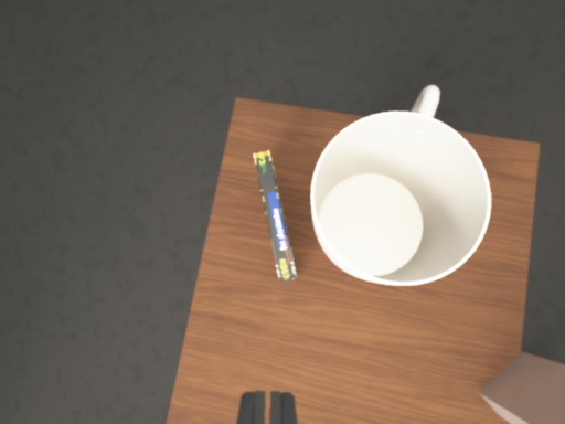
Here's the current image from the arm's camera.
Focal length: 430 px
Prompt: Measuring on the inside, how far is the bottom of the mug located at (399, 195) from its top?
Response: 11.2 cm

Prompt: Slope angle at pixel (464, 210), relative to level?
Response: 88 degrees

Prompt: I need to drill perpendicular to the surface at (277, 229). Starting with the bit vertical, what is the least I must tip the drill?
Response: 1 degree

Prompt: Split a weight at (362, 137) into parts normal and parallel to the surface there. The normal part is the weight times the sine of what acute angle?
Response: 2 degrees

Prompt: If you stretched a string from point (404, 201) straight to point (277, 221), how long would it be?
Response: 12.2 cm

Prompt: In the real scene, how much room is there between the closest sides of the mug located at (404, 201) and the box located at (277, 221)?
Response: 1.9 cm

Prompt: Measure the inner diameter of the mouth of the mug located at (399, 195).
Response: 9.7 cm

